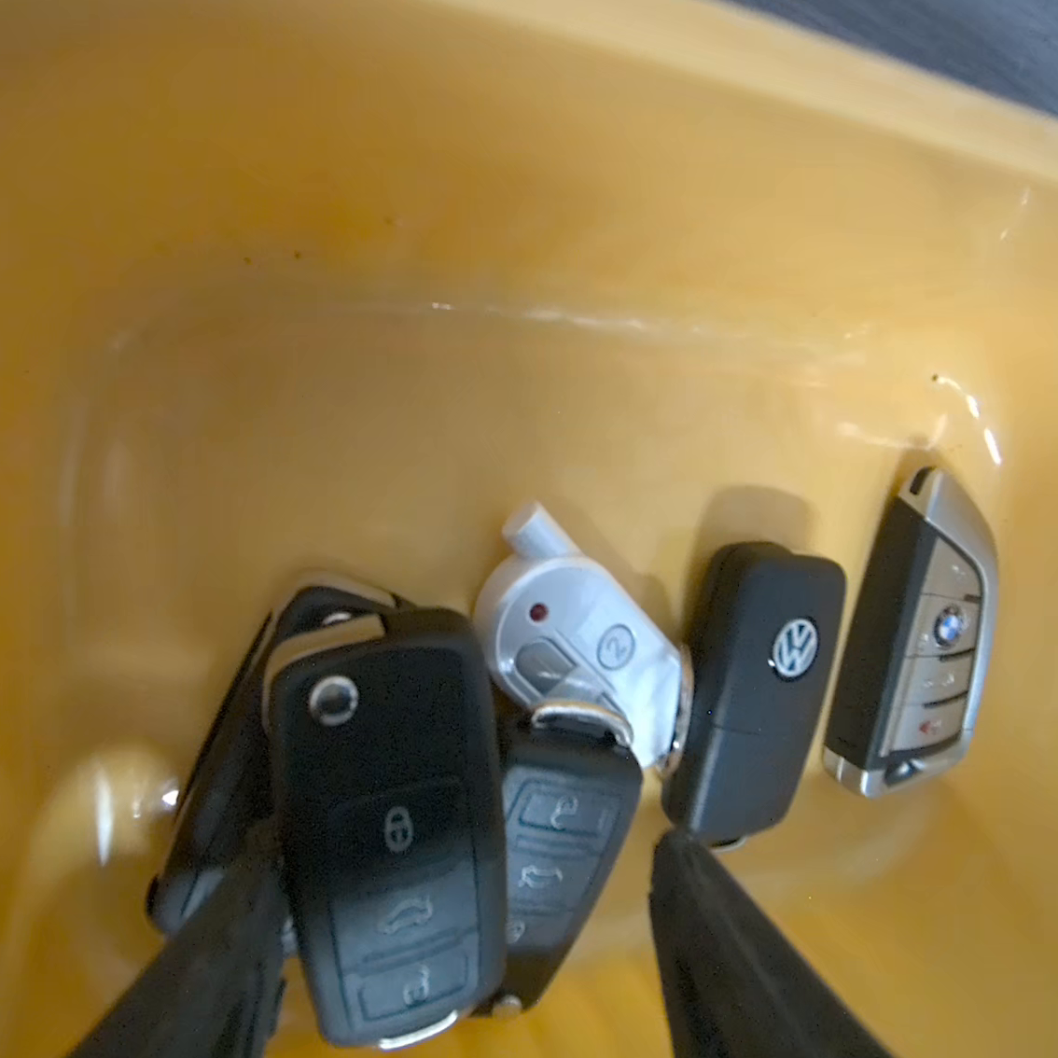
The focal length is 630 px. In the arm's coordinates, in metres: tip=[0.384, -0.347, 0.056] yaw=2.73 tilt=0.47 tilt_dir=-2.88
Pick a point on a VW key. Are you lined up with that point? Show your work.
VW key: at (762, 687)
Where the gripper would land: (461, 884)
Error right in the picture ≈ 0.072 m
Error up in the picture ≈ 0.013 m
Picture right, in the arm's axes = (cos(yaw), sin(yaw)) = (cos(2.73), sin(2.73)) = (-0.916, 0.400)
Picture up, in the arm's axes = (-sin(yaw), cos(yaw)) = (-0.400, -0.916)
Move = error right × picture right + error up × picture up = 0.072 × (-0.916, 0.400) + 0.013 × (-0.400, -0.916) = (-0.071, 0.017) m
Goal = tip + move = (0.384, -0.347) + (-0.071, 0.017) = (0.313, -0.330) m
Distance to move = √((-0.071)² + 0.017²) = 0.073 m
Lined up (within 0.02 m)? 0.073 ≥ 0.02, so no
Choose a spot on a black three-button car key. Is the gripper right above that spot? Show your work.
Black three-button car key: at (394, 822)
Where the gripper would land: (461, 884)
Error right in the picture ≈ -0.011 m
Error up in the picture ≈ 0.012 m
Picture right, in the arm's axes = (cos(yaw), sin(yaw)) = (cos(2.73), sin(2.73)) = (-0.916, 0.400)
Picture up, in the arm's axes = (-sin(yaw), cos(yaw)) = (-0.400, -0.916)
Move = error right × picture right + error up × picture up = -0.011 × (-0.916, 0.400) + 0.012 × (-0.400, -0.916) = (0.005, -0.015) m
Goal = tip + move = (0.384, -0.347) + (0.005, -0.015) = (0.389, -0.362) m
Distance to move = √(0.005² + (-0.015)²) = 0.016 m
Lined up (within 0.02 m)? 0.016 < 0.02, so yes
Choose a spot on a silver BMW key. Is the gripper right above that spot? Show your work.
Silver BMW key: at (919, 647)
Where the gripper would land: (461, 884)
Error right in the picture ≈ 0.122 m
Error up in the picture ≈ 0.013 m
Picture right, in the arm's axes = (cos(yaw), sin(yaw)) = (cos(2.73), sin(2.73)) = (-0.916, 0.400)
Picture up, in the arm's axes = (-sin(yaw), cos(yaw)) = (-0.400, -0.916)
Move = error right × picture right + error up × picture up = 0.122 × (-0.916, 0.400) + 0.013 × (-0.400, -0.916) = (-0.117, 0.037) m
Goal = tip + move = (0.384, -0.347) + (-0.117, 0.037) = (0.267, -0.310) m
Distance to move = √((-0.117)² + 0.037²) = 0.123 m
Lined up (within 0.02 m)? 0.123 ≥ 0.02, so no
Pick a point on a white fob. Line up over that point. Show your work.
White fob: at (569, 638)
Where the gripper would land: (461, 884)
Error right in the picture ≈ 0.027 m
Error up in the picture ≈ 0.027 m
Picture right, in the arm's axes = (cos(yaw), sin(yaw)) = (cos(2.73), sin(2.73)) = (-0.916, 0.400)
Picture up, in the arm's axes = (-sin(yaw), cos(yaw)) = (-0.400, -0.916)
Move = error right × picture right + error up × picture up = 0.027 × (-0.916, 0.400) + 0.027 × (-0.400, -0.916) = (-0.036, -0.014) m
Goal = tip + move = (0.384, -0.347) + (-0.036, -0.014) = (0.348, -0.361) m
Distance to move = √((-0.036)² + (-0.014)²) = 0.039 m
Lined up already (within 0.02 m)? 0.039 ≥ 0.02, so no
